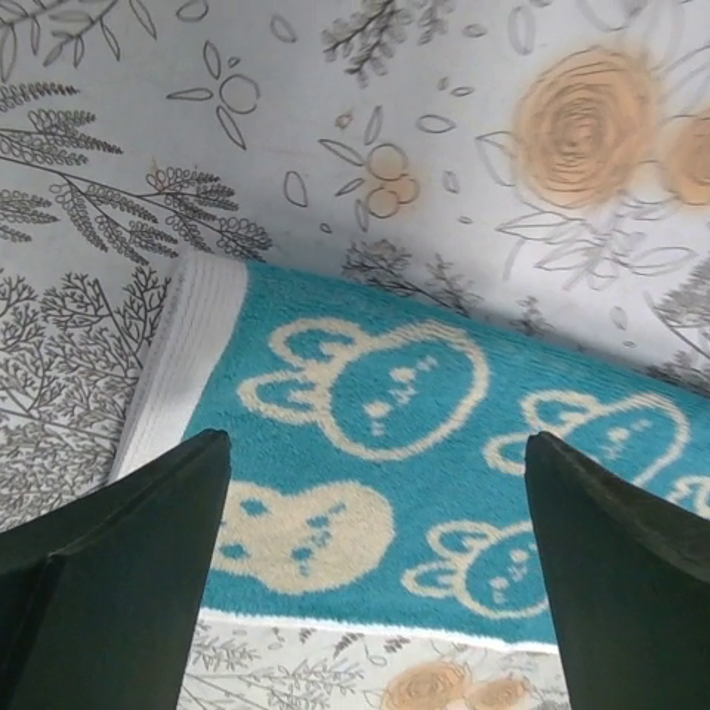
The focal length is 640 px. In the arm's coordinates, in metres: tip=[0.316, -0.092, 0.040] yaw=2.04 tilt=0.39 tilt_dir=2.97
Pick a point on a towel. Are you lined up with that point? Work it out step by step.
Towel: at (377, 398)
Going straight down, the gripper lands at: (352, 377)
Error right in the image ≈ 0.008 m
Error up in the image ≈ -0.009 m
Image right, in the arm's axes = (cos(yaw), sin(yaw)) = (cos(2.04), sin(2.04)) = (-0.452, 0.892)
Image up, in the arm's axes = (-sin(yaw), cos(yaw)) = (-0.892, -0.452)
Move = error right · image right + error up · image up = 0.008 · (-0.452, 0.892) + (-0.009) · (-0.892, -0.452) = (0.004, 0.011) m
Target = tip + move = (0.316, -0.092) + (0.004, 0.011) = (0.320, -0.081) m
Distance to move = √(0.004² + 0.011²) = 0.012 m
Lined up (within 0.02 m)? 0.012 < 0.02, so yes
